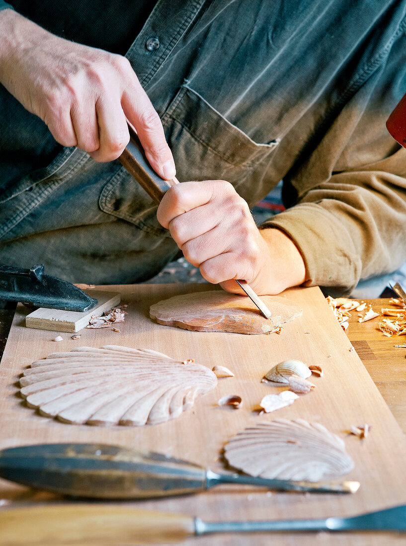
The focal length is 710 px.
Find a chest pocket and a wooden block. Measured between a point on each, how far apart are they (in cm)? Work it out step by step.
Chest pocket: at (192, 159), depth ≈ 77.3 cm
Wooden block: at (71, 316), depth ≈ 63.0 cm
Gap in the image plane ≈ 19.4 cm
Depth gap = 77.3 − 63.0 = 14.3 cm
Distance = √(gap in the image plane² + depth gap²) = √(19.4² + 14.3²) = 24.1 cm
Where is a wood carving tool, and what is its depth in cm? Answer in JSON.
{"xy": [159, 189], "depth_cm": 62.6}
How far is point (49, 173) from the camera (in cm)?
72.2
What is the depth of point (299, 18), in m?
0.730
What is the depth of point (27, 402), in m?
0.524
